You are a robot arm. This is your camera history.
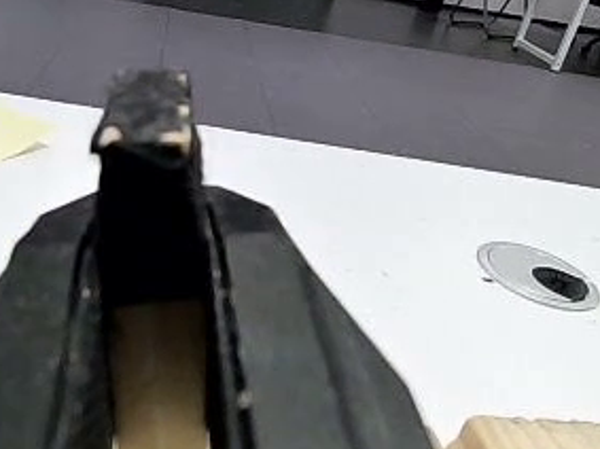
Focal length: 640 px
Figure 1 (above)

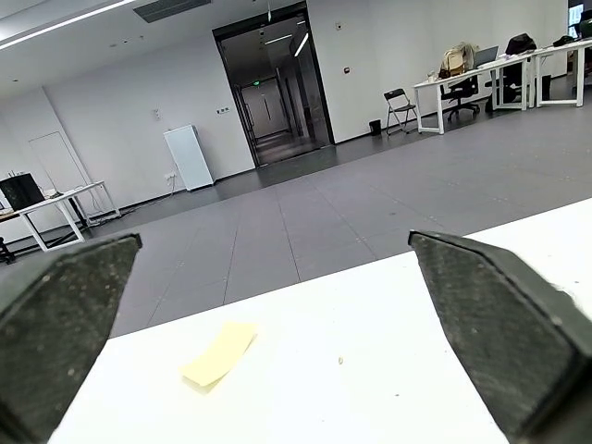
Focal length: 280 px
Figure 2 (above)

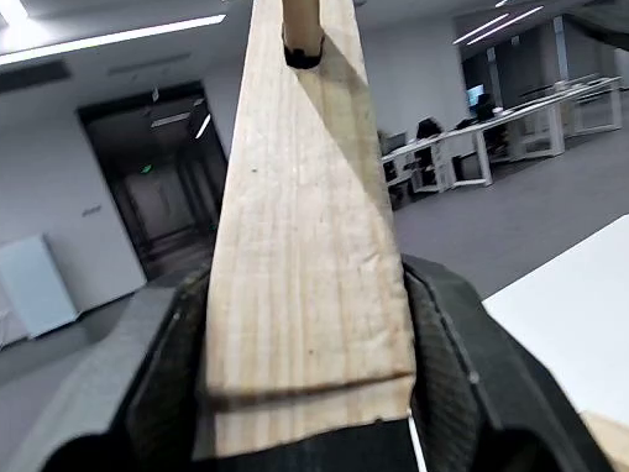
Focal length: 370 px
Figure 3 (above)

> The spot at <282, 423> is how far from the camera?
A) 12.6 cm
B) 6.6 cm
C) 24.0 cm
B)
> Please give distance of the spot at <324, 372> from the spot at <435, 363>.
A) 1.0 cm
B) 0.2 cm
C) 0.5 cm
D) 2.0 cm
D)
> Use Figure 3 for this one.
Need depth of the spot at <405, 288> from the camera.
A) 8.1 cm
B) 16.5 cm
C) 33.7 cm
A)
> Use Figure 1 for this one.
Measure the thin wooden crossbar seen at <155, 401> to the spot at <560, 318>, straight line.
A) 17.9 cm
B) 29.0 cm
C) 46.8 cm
B)
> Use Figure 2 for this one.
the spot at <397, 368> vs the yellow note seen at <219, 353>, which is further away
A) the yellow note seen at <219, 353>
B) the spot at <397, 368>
A)
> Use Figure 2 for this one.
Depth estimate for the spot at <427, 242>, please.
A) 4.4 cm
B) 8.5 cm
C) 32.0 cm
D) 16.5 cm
B)
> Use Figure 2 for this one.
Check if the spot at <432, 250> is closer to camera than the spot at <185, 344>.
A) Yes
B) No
A)
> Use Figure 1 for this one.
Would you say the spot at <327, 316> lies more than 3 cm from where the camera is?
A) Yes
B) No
A)
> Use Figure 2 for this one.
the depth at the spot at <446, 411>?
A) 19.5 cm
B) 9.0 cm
A)
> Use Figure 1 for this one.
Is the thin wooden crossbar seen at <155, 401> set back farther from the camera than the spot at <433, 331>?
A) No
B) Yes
A)
